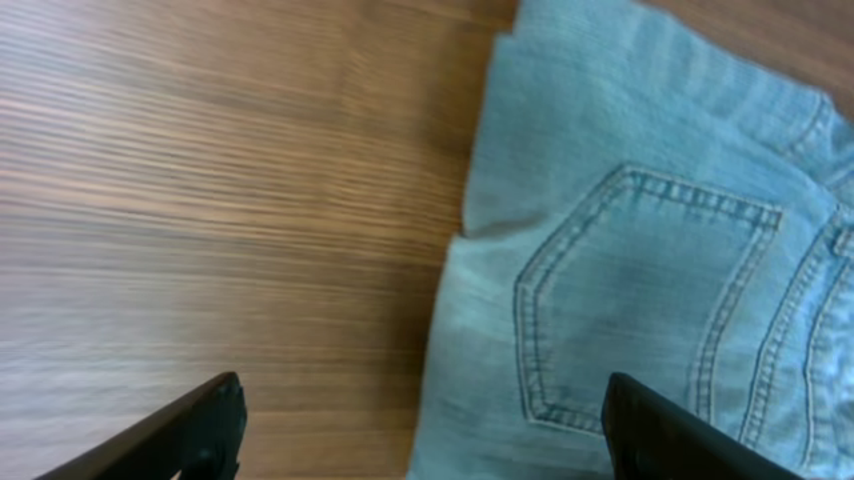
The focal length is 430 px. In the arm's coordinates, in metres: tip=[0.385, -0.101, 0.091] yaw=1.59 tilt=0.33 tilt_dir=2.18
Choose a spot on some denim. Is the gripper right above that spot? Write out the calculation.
Denim: pixel (650, 252)
Spot straight below the gripper: (361, 256)
Gap right in the picture ≈ 0.143 m
Gap up in the picture ≈ -0.005 m
Picture right, in the arm's axes = (cos(yaw), sin(yaw)) = (cos(1.59), sin(1.59)) = (-0.019, 1.000)
Picture up, in the arm's axes = (-sin(yaw), cos(yaw)) = (-1.000, -0.019)
Move = gap right · picture right + gap up · picture up = 0.143 · (-0.019, 1.000) + (-0.005) · (-1.000, -0.019) = (0.002, 0.143) m
Target = tip + move = (0.385, -0.101) + (0.002, 0.143) = (0.387, 0.042) m
Length of the move = √(0.002² + 0.143²) = 0.143 m
Lined up (within 0.02 m)? 0.143 ≥ 0.02, so no
